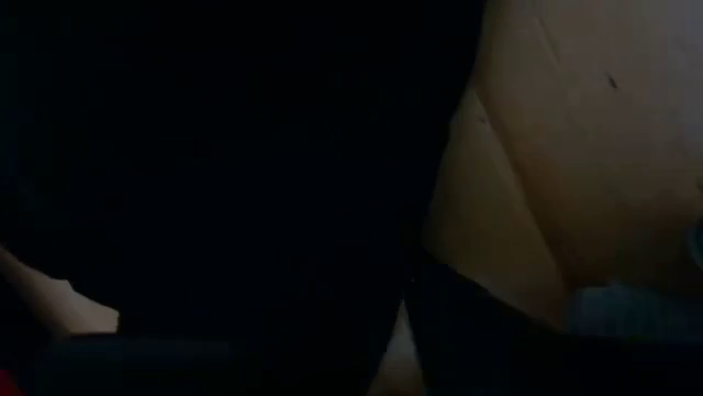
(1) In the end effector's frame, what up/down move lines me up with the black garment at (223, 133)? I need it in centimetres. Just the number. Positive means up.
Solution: 3.6
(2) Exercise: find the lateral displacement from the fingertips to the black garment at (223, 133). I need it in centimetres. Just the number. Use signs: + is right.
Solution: -5.6
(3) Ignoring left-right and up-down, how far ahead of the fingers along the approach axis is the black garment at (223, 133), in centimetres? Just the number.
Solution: 2.7
